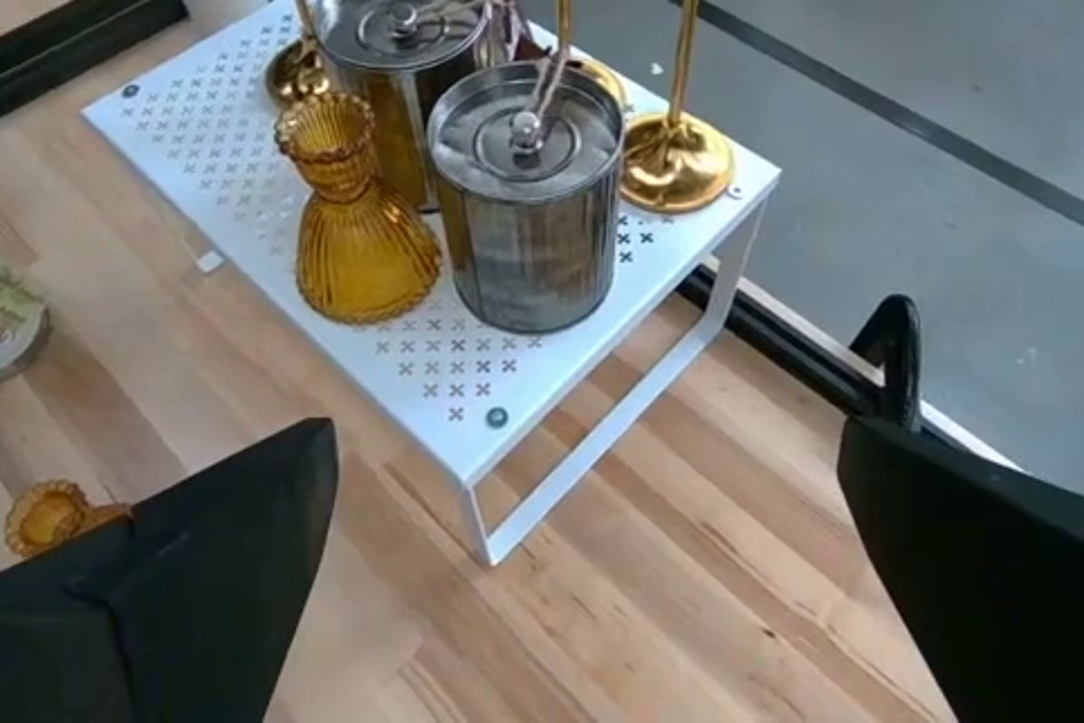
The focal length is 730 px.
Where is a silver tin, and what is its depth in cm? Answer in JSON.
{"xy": [528, 203], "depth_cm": 25.9}
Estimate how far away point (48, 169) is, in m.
0.608
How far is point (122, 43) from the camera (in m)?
0.687
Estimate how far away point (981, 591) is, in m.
0.079
